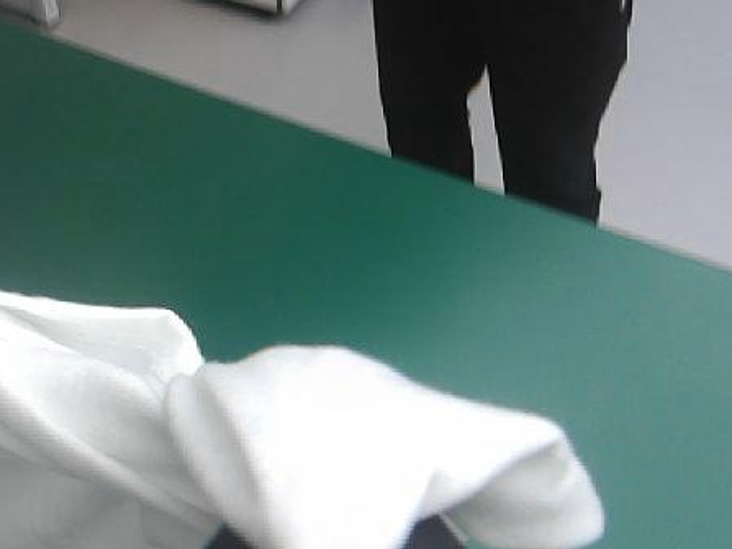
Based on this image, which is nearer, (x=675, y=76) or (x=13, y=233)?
(x=13, y=233)

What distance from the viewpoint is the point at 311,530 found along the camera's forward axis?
0.295 feet

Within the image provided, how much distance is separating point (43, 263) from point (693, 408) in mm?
512

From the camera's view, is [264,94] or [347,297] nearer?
[347,297]

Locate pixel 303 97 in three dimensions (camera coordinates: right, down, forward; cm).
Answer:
(-16.2, -46.0, 209.8)

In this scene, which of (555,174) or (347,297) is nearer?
(347,297)

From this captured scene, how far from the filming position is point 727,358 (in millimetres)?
640

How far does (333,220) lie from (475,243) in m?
0.12

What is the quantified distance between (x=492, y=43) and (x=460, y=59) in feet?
0.43

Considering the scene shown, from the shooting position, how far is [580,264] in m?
0.70

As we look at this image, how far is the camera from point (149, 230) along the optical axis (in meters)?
0.68

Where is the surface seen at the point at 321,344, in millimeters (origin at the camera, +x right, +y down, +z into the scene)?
(-34, 54, 616)

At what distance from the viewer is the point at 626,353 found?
636 mm

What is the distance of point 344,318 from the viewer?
0.64 metres

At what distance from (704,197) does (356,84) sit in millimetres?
901

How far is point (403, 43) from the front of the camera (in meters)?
1.17

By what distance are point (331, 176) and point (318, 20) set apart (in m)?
1.76

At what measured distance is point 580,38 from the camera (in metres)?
0.99

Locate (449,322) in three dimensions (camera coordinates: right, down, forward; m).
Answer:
(0.066, 0.038, 0.642)

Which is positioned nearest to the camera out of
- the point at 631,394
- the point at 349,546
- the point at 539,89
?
the point at 349,546

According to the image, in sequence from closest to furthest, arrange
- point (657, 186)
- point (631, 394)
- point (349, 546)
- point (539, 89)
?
point (349, 546), point (631, 394), point (539, 89), point (657, 186)

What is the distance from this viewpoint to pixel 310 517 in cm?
9.2

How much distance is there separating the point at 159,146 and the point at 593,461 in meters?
0.47
